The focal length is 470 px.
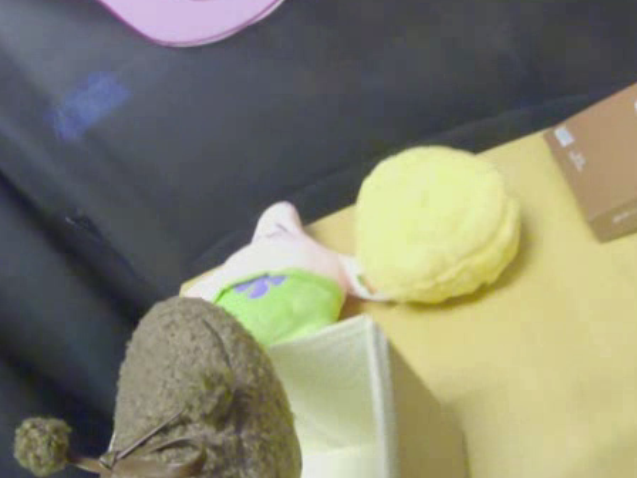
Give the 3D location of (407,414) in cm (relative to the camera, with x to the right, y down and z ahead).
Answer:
(4.2, 9.0, 19.7)

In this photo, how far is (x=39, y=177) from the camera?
2.204 ft

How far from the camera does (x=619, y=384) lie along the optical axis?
0.281m

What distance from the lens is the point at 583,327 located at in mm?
333

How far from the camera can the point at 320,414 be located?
11.28 inches

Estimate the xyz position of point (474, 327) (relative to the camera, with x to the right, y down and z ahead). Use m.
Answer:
(0.138, 0.084, 0.388)

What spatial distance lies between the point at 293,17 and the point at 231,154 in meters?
0.254

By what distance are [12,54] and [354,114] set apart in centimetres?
54.2

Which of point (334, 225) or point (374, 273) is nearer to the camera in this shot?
point (374, 273)

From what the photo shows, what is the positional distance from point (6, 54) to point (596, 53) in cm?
88.0

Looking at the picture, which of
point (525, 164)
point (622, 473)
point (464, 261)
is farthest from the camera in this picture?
point (525, 164)

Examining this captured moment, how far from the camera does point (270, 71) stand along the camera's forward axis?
619 millimetres

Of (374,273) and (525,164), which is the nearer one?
(374,273)

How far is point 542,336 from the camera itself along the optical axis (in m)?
0.347

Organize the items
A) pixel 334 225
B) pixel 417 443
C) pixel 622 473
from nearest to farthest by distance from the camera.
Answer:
pixel 417 443
pixel 622 473
pixel 334 225

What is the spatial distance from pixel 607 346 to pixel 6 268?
2.543ft

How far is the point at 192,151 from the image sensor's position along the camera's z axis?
68.2 centimetres

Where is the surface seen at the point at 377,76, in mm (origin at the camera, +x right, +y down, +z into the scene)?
(85, -267, 621)

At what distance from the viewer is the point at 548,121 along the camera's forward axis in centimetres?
64.0

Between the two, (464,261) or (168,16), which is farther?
(168,16)

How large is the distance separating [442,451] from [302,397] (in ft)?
0.316

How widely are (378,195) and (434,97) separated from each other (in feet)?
1.000

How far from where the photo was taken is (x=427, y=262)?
1.229ft
